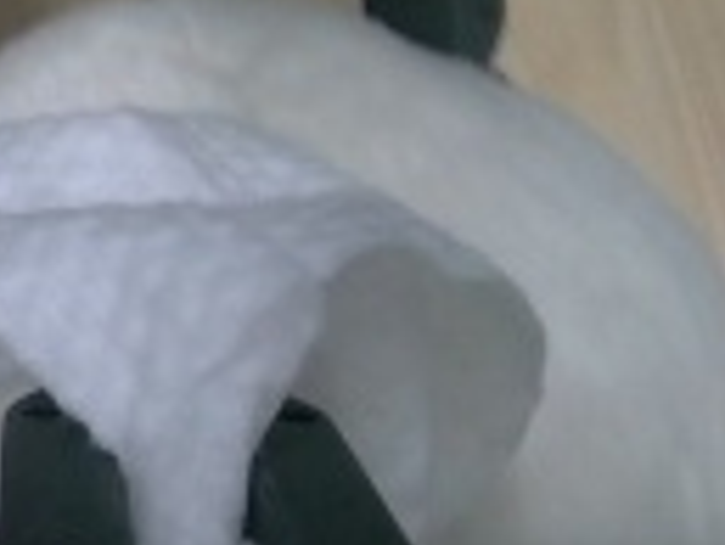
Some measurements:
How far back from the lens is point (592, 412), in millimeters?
114
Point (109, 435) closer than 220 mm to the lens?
yes
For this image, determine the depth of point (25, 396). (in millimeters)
110
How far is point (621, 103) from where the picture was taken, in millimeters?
295
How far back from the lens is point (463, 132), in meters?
0.147
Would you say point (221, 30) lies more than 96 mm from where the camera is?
yes
